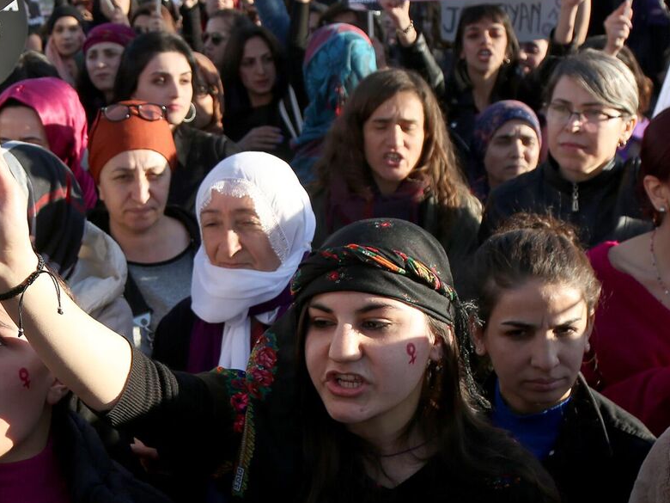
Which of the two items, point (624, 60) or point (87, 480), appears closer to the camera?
point (87, 480)

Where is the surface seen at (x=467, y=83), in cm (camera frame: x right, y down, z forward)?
(66, -84, 672)

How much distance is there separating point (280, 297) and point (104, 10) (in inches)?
311

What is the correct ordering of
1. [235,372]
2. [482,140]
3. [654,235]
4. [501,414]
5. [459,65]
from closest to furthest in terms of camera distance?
[235,372]
[501,414]
[654,235]
[482,140]
[459,65]

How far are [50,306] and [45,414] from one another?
0.27 m

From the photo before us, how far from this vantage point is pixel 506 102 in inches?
214

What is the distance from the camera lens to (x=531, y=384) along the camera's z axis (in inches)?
117

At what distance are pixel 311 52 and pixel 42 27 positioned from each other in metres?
5.30

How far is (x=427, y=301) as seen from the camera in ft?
7.79

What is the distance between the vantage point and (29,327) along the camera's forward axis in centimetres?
206

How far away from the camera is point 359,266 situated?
2.33 meters

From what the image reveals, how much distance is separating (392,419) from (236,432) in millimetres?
280

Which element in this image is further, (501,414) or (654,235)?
(654,235)

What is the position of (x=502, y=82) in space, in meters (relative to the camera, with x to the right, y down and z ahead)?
(0.82, -0.83, 6.62)

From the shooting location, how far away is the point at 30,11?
13449 millimetres

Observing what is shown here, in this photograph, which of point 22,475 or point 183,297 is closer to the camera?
point 22,475

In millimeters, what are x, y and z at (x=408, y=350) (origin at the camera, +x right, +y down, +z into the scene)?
(126, 171, 2337)

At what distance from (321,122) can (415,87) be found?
145 centimetres

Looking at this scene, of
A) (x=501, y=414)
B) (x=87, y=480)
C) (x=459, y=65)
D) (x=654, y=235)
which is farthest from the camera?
(x=459, y=65)

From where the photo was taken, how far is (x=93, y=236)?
386 centimetres

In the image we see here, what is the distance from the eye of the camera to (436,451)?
2347mm

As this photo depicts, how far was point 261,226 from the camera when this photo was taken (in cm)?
354

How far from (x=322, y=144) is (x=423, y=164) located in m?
0.63
